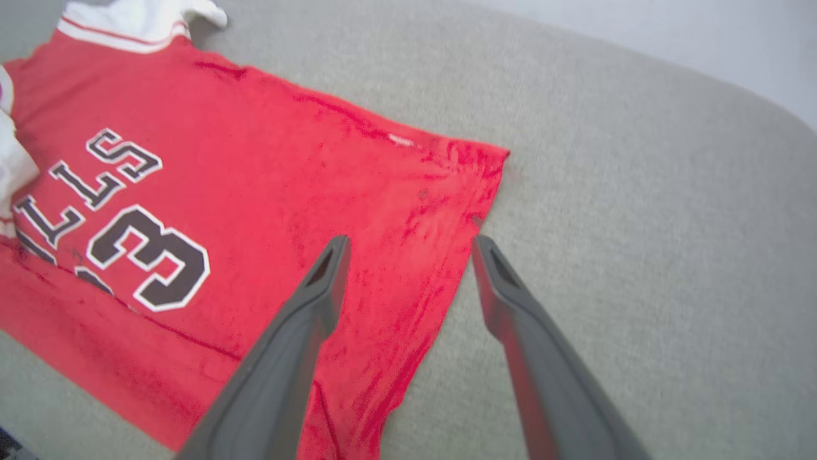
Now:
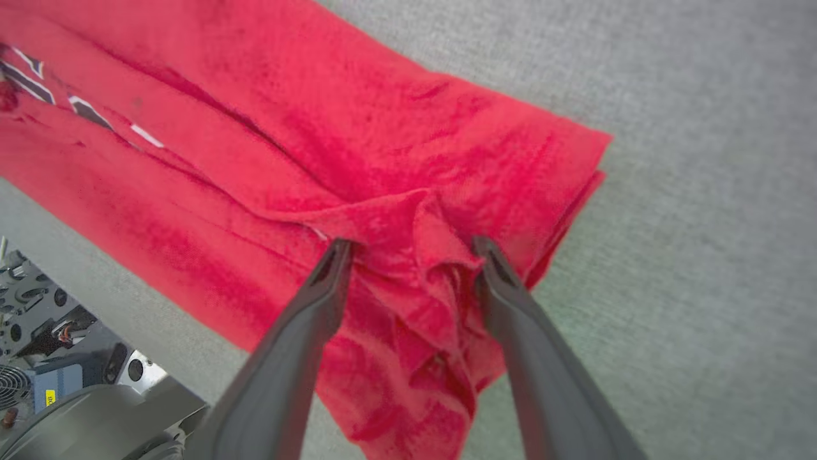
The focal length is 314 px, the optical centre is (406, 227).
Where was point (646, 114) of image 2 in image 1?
[461, 290]
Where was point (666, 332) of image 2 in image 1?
[486, 427]
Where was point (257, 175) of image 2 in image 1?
[222, 332]
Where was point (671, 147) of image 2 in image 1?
[476, 309]
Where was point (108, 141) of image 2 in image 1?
[107, 303]
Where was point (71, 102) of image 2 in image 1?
[78, 271]
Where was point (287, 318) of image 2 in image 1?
on the gripper
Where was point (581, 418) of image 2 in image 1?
on the gripper
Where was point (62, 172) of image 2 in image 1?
[58, 324]
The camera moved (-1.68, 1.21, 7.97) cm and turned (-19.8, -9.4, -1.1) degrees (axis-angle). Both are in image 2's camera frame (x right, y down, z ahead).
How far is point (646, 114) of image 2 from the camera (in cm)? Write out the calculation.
In image 1: (461, 290)
Lens distortion: small
Corrected for the turn = (461, 290) rotated by (19.8, 9.4, 1.1) degrees = (516, 182)
Shift in x = 516 - 646 = -130 px
Pixels from centre = 516 - 406 = 110 px
Depth = (focal length · move right - pixels from centre · move ahead) / shift = (314 · (-1.68) - 110 · 7.97) / (-130) = (-527.52 - 876.7) / (-130) = -1404.22 / (-130) = 10.8 cm
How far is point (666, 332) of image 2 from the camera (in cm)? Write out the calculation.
In image 1: (486, 427)
Lens distortion: too large to triangulate
Depth by eye ≈ 10.0 cm
